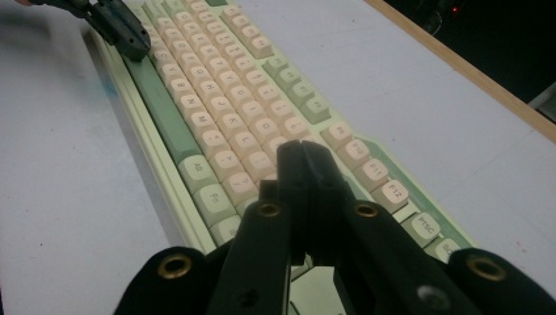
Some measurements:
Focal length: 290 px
camera range to the spot at pixel (481, 166) ... 27.9 cm
viewer distance to the spot at pixel (342, 63) ... 33.9 cm
the spot at pixel (16, 97) compared to the spot at pixel (207, 194), nearer ... the spot at pixel (207, 194)
dist the spot at pixel (371, 120) to the keyboard seen at (217, 112) ... 16.0 cm
more remote of the keyboard seen at (217, 112) and the spot at pixel (371, 120) ... the spot at pixel (371, 120)
the spot at pixel (258, 64) depth from viewpoint ... 25.1 cm
depth reading for the spot at pixel (29, 129) ... 19.6 cm
